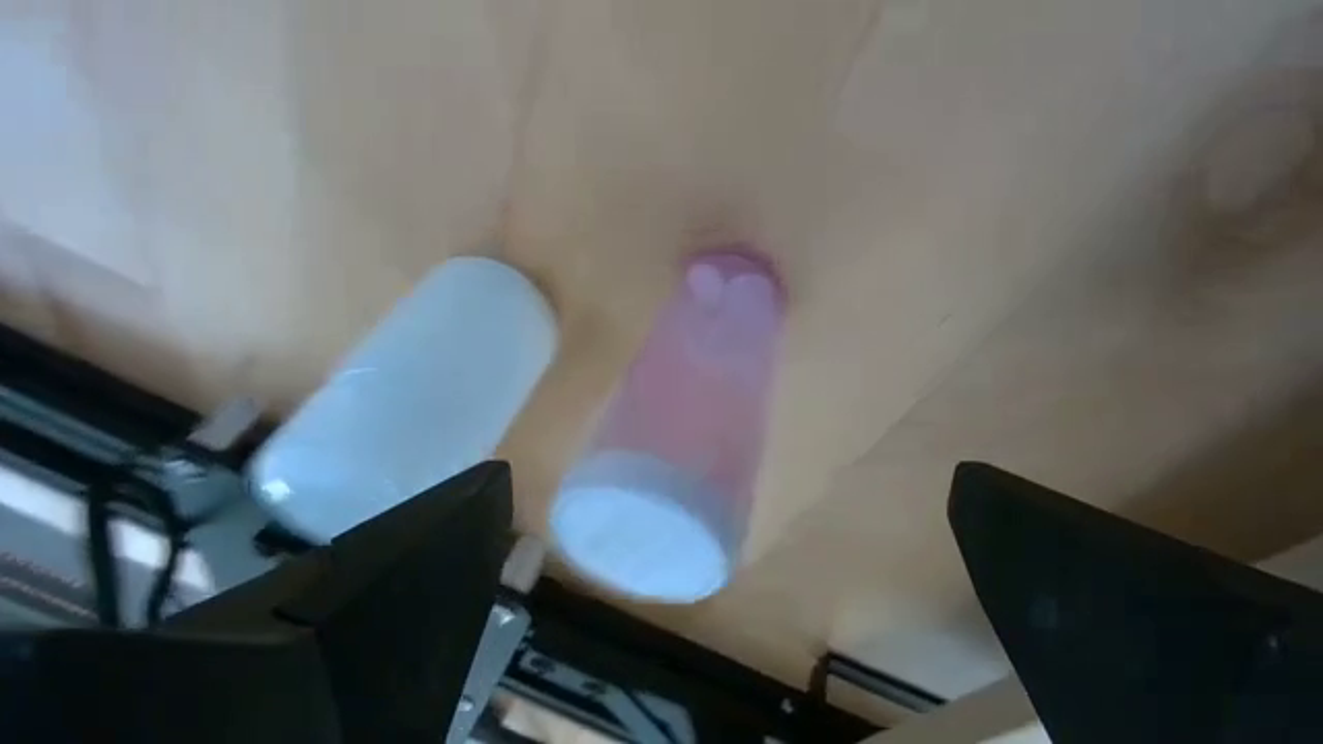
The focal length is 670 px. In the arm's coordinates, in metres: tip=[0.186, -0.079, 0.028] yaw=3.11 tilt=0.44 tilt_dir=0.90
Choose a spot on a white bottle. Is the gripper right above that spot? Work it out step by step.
White bottle: at (410, 412)
Spot straight below the gripper: (729, 495)
Offset right in the image ≈ -0.057 m
Offset up in the image ≈ 0.005 m
Image right, in the arm's axes = (cos(yaw), sin(yaw)) = (cos(3.11), sin(3.11)) = (-1.000, 0.032)
Image up, in the arm's axes = (-sin(yaw), cos(yaw)) = (-0.032, -1.000)
Move = offset right * image right + offset up * image up = -0.057 * (-1.000, 0.032) + 0.005 * (-0.032, -1.000) = (0.057, -0.007) m
Goal = tip + move = (0.186, -0.079) + (0.057, -0.007) = (0.243, -0.086) m
Distance to move = sqrt(0.057^2 + (-0.007)^2) = 0.057 m
Lined up (within 0.02 m)? 0.057 >= 0.02, so no
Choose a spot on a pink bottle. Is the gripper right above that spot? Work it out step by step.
Pink bottle: at (654, 499)
Spot straight below the gripper: (729, 495)
Offset right in the image ≈ -0.007 m
Offset up in the image ≈ 0.019 m
Image right, in the arm's axes = (cos(yaw), sin(yaw)) = (cos(3.11), sin(3.11)) = (-1.000, 0.032)
Image up, in the arm's axes = (-sin(yaw), cos(yaw)) = (-0.032, -1.000)
Move = offset right * image right + offset up * image up = -0.007 * (-1.000, 0.032) + 0.019 * (-0.032, -1.000) = (0.006, -0.019) m
Goal = tip + move = (0.186, -0.079) + (0.006, -0.019) = (0.192, -0.098) m
Distance to move = sqrt(0.006^2 + (-0.019)^2) = 0.01992 m
Lined up (within 0.02 m)? 0.01992 < 0.02, so yes
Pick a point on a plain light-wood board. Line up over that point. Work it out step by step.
Plain light-wood board: at (1013, 174)
Spot straight below the gripper: (729, 495)
Offset right in the image ≈ 0.035 m
Offset up in the image ≈ 0.043 m
Image right, in the arm's axes = (cos(yaw), sin(yaw)) = (cos(3.11), sin(3.11)) = (-1.000, 0.032)
Image up, in the arm's axes = (-sin(yaw), cos(yaw)) = (-0.032, -1.000)
Move = offset right * image right + offset up * image up = 0.035 * (-1.000, 0.032) + 0.043 * (-0.032, -1.000) = (-0.036, -0.042) m
Goal = tip + move = (0.186, -0.079) + (-0.036, -0.042) = (0.150, -0.121) m
Distance to move = sqrt((-0.036)^2 + (-0.042)^2) = 0.055 m
Already lined up (within 0.02 m)? 0.055 >= 0.02, so no
